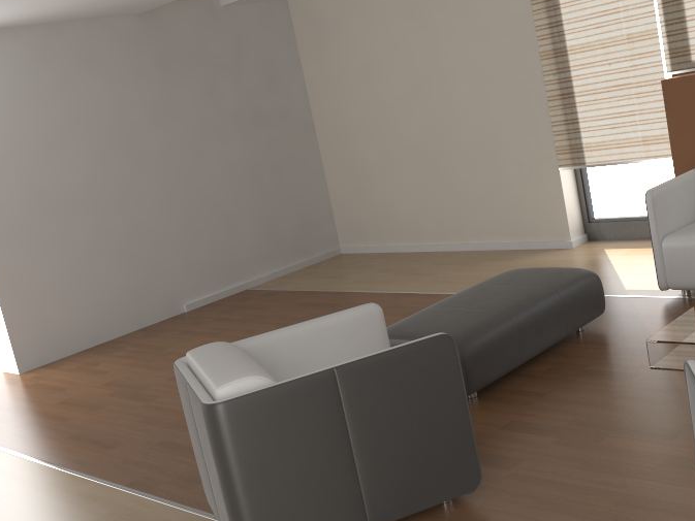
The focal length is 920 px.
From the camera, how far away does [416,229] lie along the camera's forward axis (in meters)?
8.36

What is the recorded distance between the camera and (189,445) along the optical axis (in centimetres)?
464

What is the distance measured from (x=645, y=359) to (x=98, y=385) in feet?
11.7

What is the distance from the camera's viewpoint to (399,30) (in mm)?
7858

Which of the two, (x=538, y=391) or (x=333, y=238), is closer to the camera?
(x=538, y=391)

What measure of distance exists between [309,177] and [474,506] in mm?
5873

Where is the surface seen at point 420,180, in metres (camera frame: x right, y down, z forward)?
(0.66, -0.72, 8.16)

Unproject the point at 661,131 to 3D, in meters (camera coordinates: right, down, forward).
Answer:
(2.22, -0.91, 6.39)

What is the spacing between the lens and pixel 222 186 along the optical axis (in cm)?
820

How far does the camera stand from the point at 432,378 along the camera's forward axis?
324 centimetres

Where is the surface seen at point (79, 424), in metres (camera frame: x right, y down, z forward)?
(-1.55, 0.95, 5.38)

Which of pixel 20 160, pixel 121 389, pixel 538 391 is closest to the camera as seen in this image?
pixel 538 391

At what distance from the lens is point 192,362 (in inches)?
137

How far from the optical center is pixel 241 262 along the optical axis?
834cm

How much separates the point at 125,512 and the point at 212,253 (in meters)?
4.30

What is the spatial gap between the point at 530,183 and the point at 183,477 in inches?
163

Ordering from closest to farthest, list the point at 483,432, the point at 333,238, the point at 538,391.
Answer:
the point at 483,432 < the point at 538,391 < the point at 333,238

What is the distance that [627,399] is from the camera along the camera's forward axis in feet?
13.1

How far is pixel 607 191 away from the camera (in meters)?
7.13

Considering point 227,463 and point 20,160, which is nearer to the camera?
point 227,463

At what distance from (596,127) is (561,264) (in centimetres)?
106

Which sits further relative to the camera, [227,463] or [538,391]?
[538,391]

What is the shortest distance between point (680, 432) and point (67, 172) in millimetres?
5225
